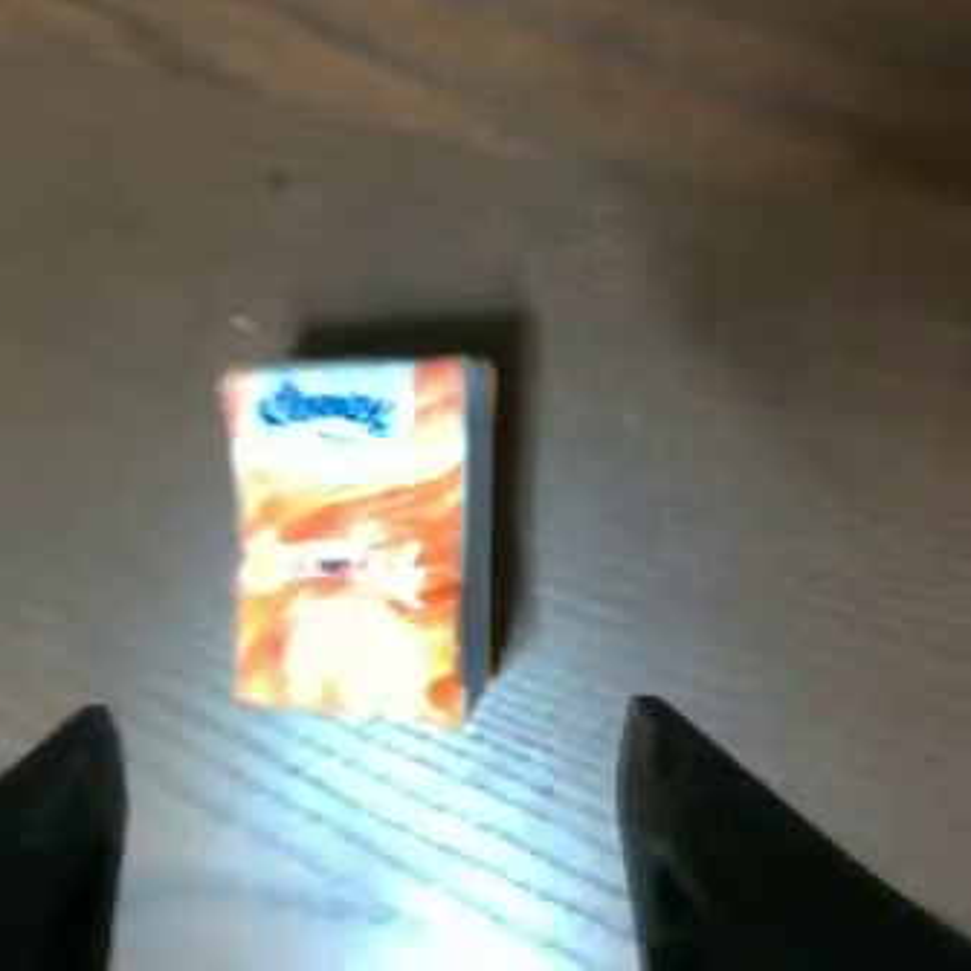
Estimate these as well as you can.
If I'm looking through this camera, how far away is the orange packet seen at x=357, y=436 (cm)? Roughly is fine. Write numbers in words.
nineteen centimetres
